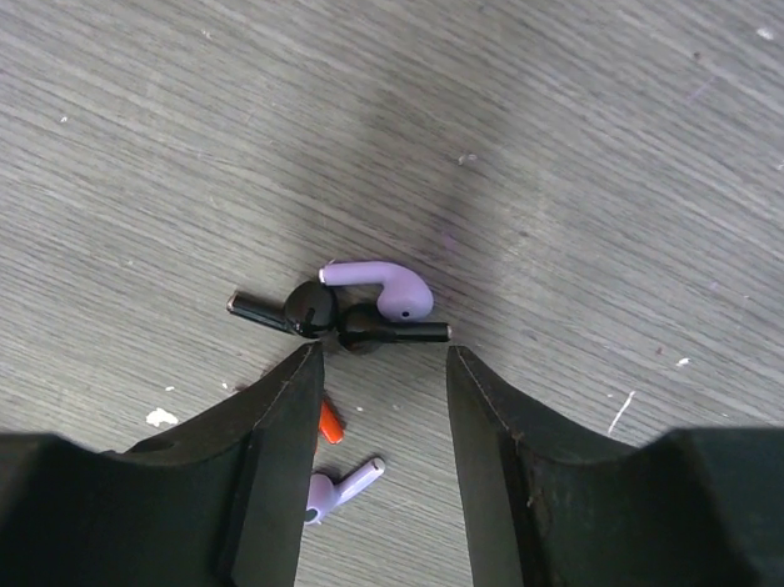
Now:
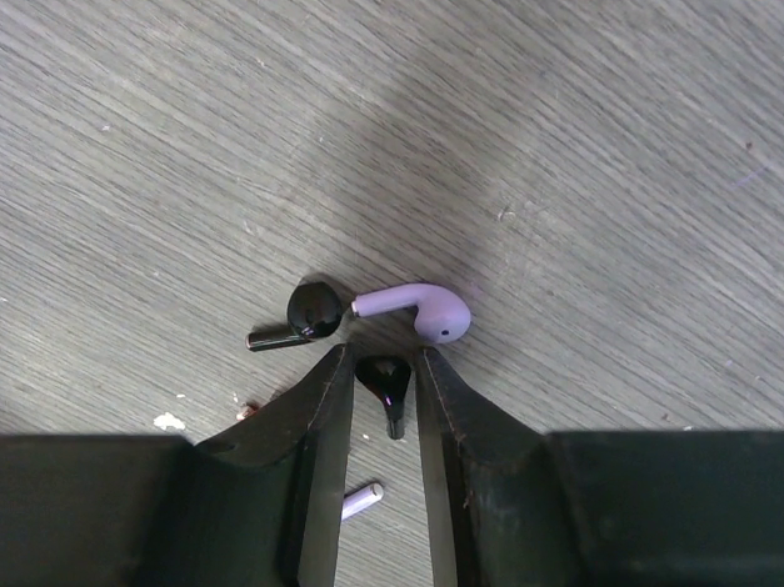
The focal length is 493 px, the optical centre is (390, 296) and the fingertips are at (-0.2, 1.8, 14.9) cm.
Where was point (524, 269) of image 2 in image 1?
[494, 212]
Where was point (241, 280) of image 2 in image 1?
[215, 258]
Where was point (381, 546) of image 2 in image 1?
[392, 526]
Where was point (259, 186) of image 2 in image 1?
[220, 160]
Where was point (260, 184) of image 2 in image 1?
[221, 157]
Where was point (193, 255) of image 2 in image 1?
[164, 239]
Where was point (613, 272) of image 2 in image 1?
[582, 204]
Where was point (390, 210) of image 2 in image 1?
[352, 167]
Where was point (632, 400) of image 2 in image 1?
[623, 337]
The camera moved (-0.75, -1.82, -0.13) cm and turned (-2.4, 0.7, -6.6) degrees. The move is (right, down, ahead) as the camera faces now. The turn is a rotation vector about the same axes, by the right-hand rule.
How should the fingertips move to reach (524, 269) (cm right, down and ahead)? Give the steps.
In image 1: (494, 212)
Lens distortion: small
With the camera's turn undone = (494, 212) rotated by (2.4, -0.7, 6.6) degrees = (499, 203)
Shift in y = 203 - 269 = -66 px
Pixels from centre = 203 - 296 = -93 px
Depth = (focal length * move down - pixels from centre * move ahead) / shift = (493 * (-1.82) - (-93) * (-0.13)) / (-66) = (-897.26 - 12.09) / (-66) = -909.35 / (-66) = 13.8 cm
Right of the camera = (x - centre x) * depth / focal length = (524 - 390) * 13.8 / 493 = 3.8 cm
Down from the camera = (y - centre y) * depth / focal length = (269 - 296) * 13.8 / 493 = -0.8 cm
From the fingertips = (right, down, depth) - fingertips = (3.8, -0.8, 13.8) - (-0.2, 1.8, 14.9) = (4.0, -2.6, -1.1) cm
Would closing now pinch that exact spot? no
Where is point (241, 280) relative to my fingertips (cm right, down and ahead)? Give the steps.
In image 1: (215, 258)
Lens distortion: small
With the camera's turn undone = (215, 258) rotated by (2.4, -0.7, 6.6) degrees = (214, 217)
Shift in y = 217 - 280 = -63 px
Pixels from centre = 217 - 296 = -79 px
Depth = (focal length * move down - pixels from centre * move ahead) / shift = (493 * (-1.82) - (-79) * (-0.13)) / (-63) = (-897.26 - 10.27) / (-63) = -907.53 / (-63) = 14.4 cm
Right of the camera = (x - centre x) * depth / focal length = (241 - 390) * 14.4 / 493 = -4.4 cm
Down from the camera = (y - centre y) * depth / focal length = (280 - 296) * 14.4 / 493 = -0.5 cm
From the fingertips = (right, down, depth) - fingertips = (-4.4, -0.5, 14.4) - (-0.2, 1.8, 14.9) = (-4.2, -2.3, -0.5) cm
Would closing now pinch that exact spot? no
